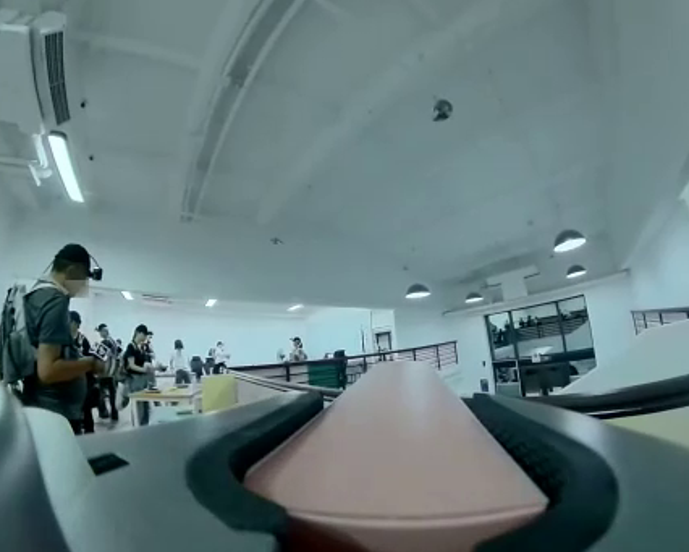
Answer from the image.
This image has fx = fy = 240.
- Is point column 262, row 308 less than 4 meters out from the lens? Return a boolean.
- False
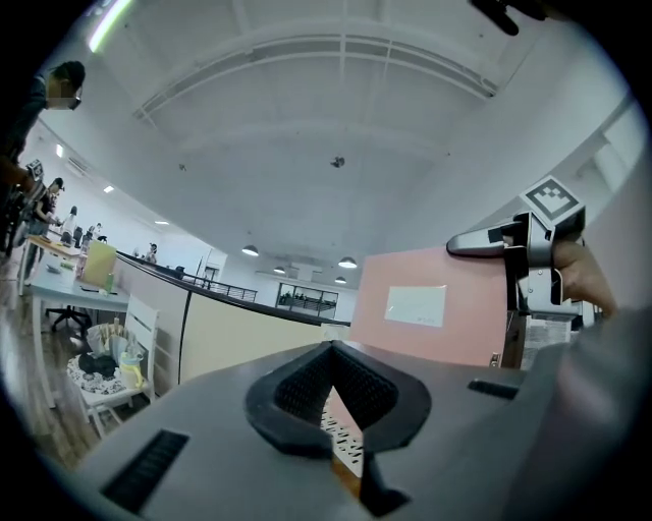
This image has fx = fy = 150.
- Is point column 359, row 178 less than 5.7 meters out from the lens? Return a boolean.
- True
